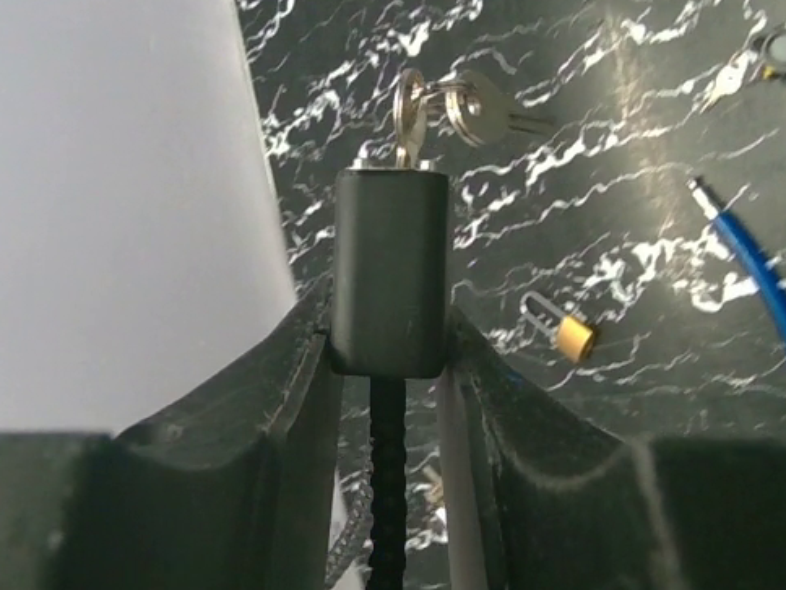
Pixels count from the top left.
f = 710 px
<question>If you convert top-origin pixel y to y-up coordinates using y' = height - y, which has the larger y', the silver key @ (x=484, y=112) or the black lock?</question>
<answer>The silver key</answer>
<question>A scanner reads this picture one horizontal line at a time, beginning with the top line. Which of the black lock or the silver key @ (x=484, y=112) does it reach first?</question>
<answer>The silver key</answer>
<question>In a depth image where larger numbers mean farther from the camera, which would have the larger value, the black lock or the silver key @ (x=484, y=112)?</question>
<answer>The silver key</answer>
